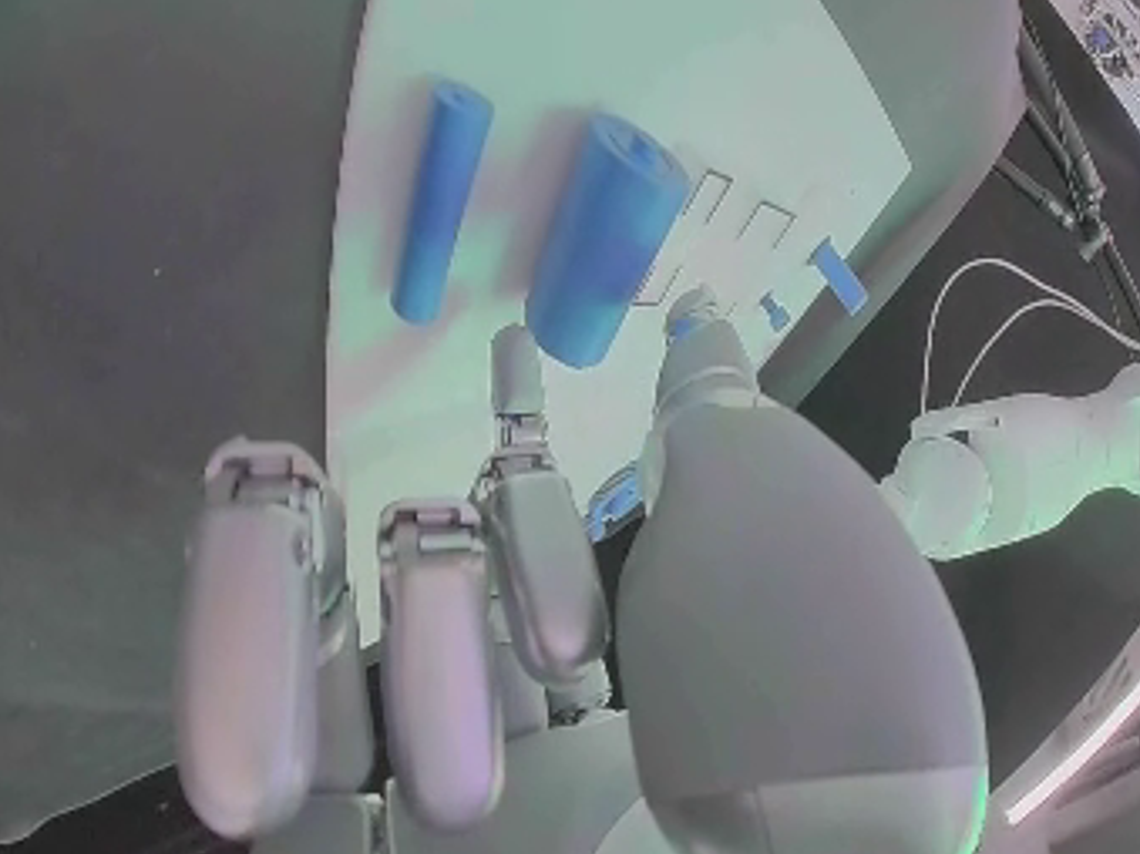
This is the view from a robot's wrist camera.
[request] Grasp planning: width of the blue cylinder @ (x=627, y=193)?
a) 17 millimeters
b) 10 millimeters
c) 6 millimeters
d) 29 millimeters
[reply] d
